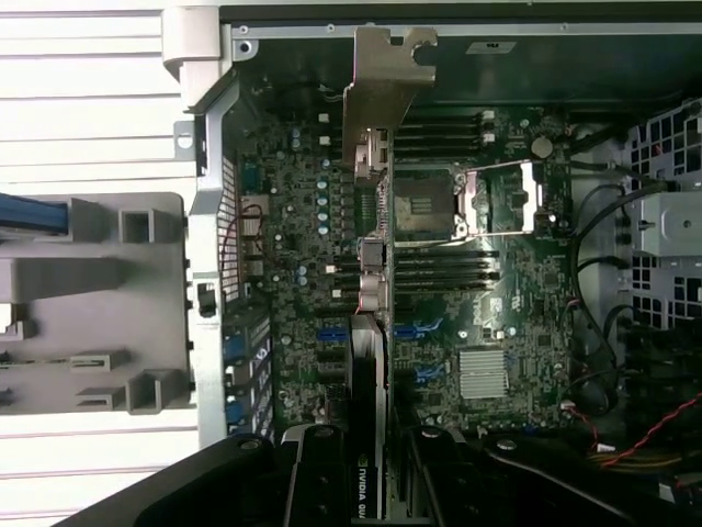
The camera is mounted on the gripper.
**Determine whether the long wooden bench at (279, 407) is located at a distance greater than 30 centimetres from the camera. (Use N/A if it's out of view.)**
N/A

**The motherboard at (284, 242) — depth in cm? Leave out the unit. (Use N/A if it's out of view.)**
39.6

